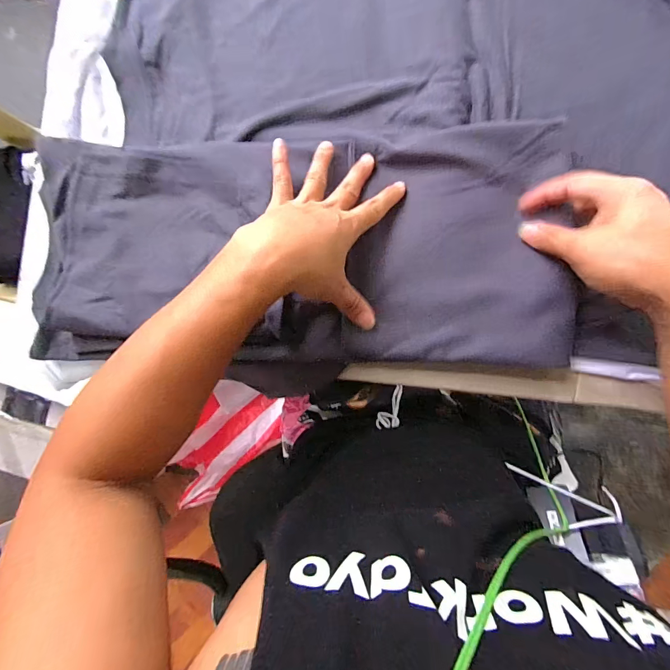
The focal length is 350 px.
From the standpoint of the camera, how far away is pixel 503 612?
199 millimetres

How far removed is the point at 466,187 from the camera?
1.082ft

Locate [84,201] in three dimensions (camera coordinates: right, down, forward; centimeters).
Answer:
(-24.8, -13.3, 34.9)

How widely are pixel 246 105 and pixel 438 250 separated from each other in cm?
25.8

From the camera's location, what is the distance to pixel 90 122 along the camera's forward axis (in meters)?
0.383

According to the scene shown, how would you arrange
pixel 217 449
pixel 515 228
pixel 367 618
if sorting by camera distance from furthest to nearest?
pixel 217 449 → pixel 515 228 → pixel 367 618

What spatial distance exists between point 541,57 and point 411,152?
6.44 inches

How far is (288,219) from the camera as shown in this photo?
25.8 cm

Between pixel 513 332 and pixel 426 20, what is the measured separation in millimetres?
328

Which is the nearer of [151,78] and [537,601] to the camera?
[537,601]

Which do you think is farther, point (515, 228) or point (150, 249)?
point (150, 249)

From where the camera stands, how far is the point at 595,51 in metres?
0.345

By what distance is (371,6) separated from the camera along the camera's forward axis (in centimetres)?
37.3

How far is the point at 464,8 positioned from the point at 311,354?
38.2cm

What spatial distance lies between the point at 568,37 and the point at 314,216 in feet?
1.083

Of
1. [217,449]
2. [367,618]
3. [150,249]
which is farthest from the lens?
[217,449]

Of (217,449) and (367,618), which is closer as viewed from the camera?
(367,618)

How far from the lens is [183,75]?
1.271 ft

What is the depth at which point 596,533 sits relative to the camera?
1.225 ft

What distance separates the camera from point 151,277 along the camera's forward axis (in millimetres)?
346

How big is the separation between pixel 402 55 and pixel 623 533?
0.547m

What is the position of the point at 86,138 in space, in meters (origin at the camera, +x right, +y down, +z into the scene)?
(-0.266, -0.211, 0.379)

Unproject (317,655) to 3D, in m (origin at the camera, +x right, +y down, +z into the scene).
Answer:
(-0.009, 0.157, 0.173)
